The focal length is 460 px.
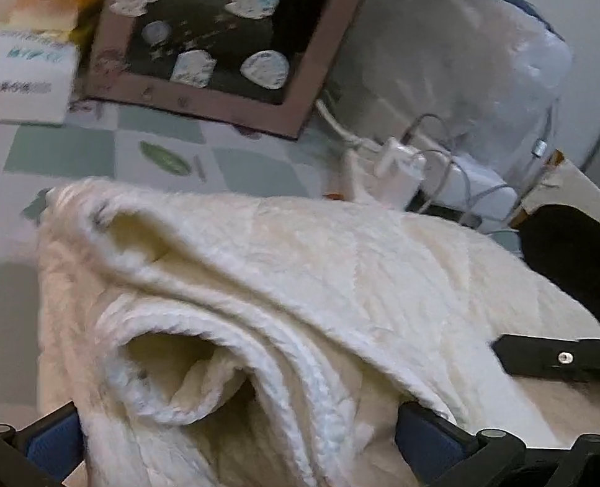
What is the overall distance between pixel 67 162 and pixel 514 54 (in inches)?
17.72

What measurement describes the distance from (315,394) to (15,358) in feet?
0.416

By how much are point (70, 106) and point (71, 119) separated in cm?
2.5

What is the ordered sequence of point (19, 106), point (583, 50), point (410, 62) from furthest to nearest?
1. point (583, 50)
2. point (410, 62)
3. point (19, 106)

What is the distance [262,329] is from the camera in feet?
0.379

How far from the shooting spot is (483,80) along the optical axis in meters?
0.480

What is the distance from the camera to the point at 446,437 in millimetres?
105

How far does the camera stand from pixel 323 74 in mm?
534

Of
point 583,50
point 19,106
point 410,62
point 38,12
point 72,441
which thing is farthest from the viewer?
point 583,50

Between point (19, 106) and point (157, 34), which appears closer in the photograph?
point (19, 106)

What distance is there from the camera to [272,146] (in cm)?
43.6

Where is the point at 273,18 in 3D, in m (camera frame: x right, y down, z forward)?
(-0.023, -0.250, 0.475)

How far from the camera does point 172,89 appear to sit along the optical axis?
485mm

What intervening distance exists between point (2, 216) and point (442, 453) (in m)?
0.237

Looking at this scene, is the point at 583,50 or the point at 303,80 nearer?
the point at 303,80

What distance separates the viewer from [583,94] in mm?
1012

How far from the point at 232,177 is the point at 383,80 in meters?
0.319

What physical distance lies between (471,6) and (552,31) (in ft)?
0.331

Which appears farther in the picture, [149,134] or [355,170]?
[355,170]

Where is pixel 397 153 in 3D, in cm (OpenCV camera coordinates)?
(9.2, -8.5, 42.6)

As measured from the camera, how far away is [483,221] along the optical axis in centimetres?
58.4

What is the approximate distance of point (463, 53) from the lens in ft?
1.584

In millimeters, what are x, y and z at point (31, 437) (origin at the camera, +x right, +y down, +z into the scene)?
(-61, 44, 87)
